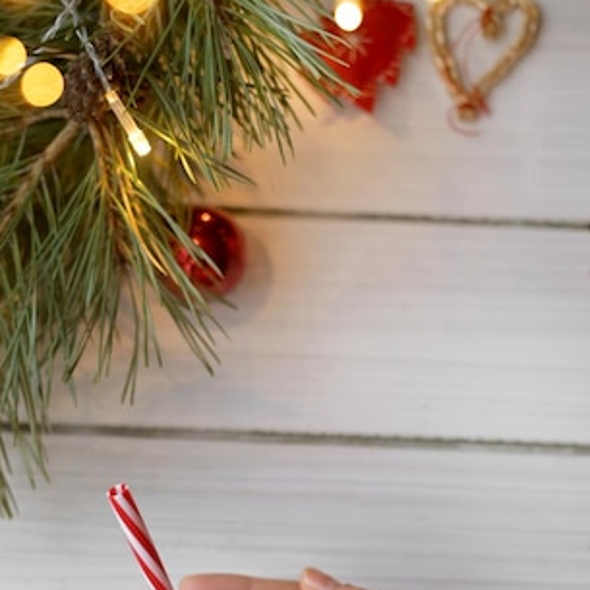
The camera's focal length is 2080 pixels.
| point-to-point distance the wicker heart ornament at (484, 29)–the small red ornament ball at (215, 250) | 16.3cm. |
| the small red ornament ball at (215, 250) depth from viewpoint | 89.1cm. |
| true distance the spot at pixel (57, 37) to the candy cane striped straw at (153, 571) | 21.0cm. |
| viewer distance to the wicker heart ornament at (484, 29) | 92.8cm. |
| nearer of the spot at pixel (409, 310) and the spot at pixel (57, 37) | The spot at pixel (57, 37). |
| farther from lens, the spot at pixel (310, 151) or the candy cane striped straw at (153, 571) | The spot at pixel (310, 151). |
